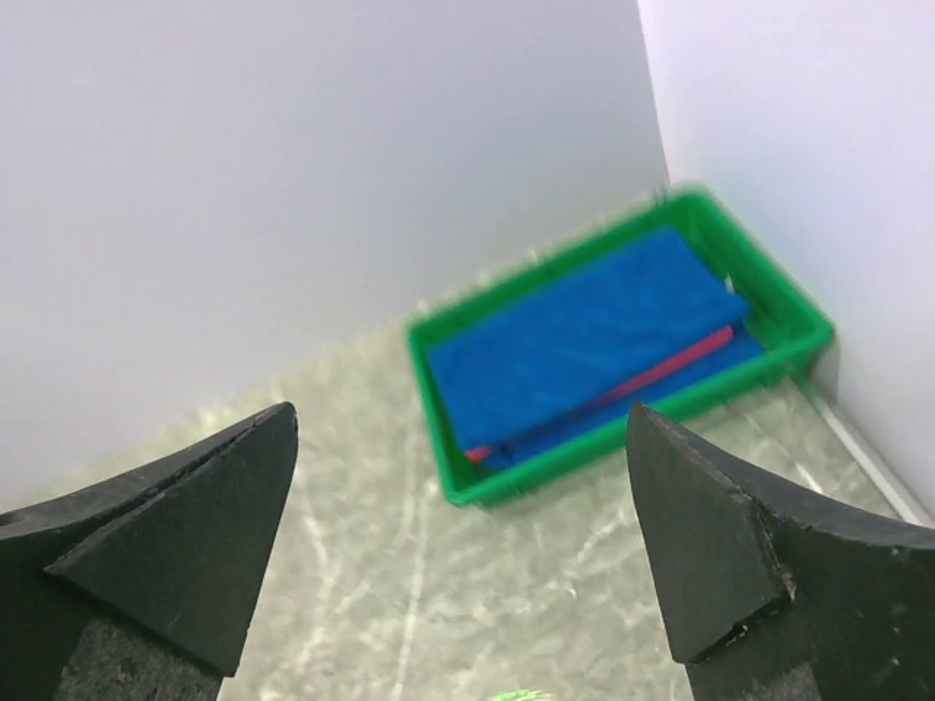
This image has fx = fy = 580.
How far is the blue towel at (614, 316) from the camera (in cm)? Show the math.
Physical size ≈ 30.7 cm
Edge pixels: (446, 407), (706, 268)
Size in the image = √((706 - 446)² + (407 - 268)²) = 295 px
Distance from the camera = focal length × physical size / size in the image = 580 × 30.7 / 295 = 60.4 cm
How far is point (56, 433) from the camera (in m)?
0.803
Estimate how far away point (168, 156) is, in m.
0.574
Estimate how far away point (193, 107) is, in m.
0.546
